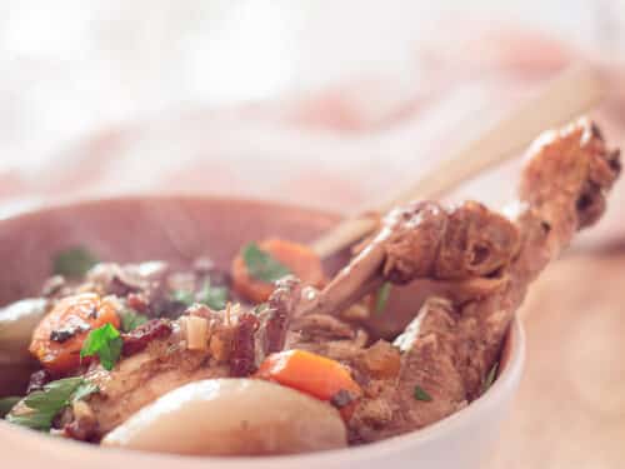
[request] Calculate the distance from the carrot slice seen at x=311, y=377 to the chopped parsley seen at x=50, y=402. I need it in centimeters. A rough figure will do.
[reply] Approx. 6 centimeters
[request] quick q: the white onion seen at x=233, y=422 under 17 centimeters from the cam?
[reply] Nope
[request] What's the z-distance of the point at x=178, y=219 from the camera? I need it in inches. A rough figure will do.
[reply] Approx. 14 inches
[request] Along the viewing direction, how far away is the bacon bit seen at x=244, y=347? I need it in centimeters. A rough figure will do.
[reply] Approx. 26 centimeters
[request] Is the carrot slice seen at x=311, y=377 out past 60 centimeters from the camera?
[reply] Nope
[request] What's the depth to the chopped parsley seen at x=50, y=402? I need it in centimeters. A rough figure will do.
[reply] Approx. 26 centimeters
